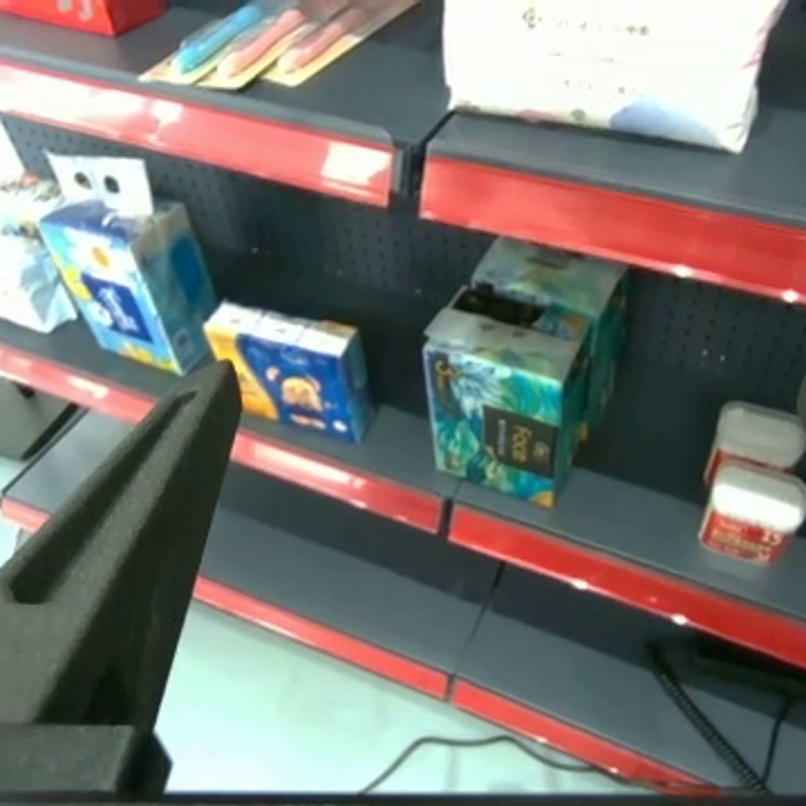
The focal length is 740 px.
Query: Pulling the teal box at [128, 260] to centre it in the picture: is the trailing edge its left or right side?
(A) right
(B) left
Result: (B)
Query: Measured horizontally, which side edge of the photo is a shorter distance from the small jar at [755, 513]: right or left?
(A) right
(B) left
Result: (A)
Query: Would lifting the small jar at [755, 513] straight up in the picture leave it on the right side of the image?
(A) no
(B) yes
Result: (B)
